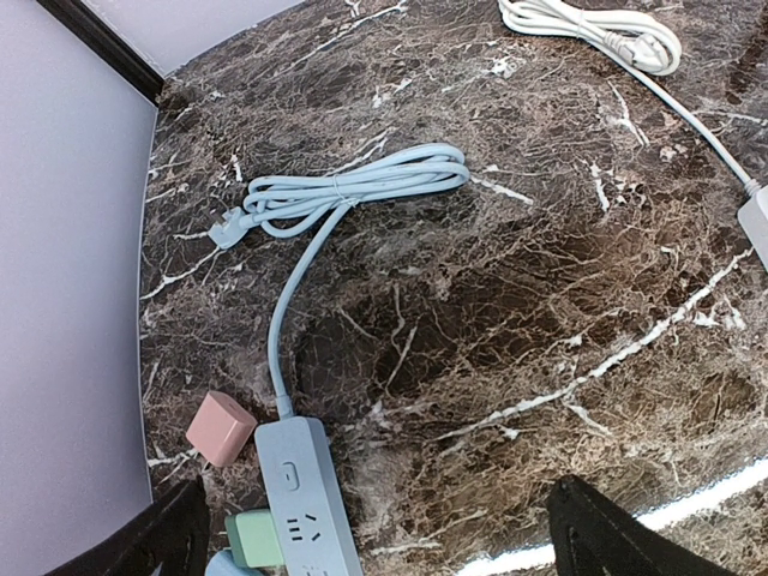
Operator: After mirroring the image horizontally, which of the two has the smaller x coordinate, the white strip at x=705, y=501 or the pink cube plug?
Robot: The white strip.
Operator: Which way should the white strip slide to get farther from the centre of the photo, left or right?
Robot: Right.
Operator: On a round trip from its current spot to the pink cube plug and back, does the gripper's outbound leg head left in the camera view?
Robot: Yes.
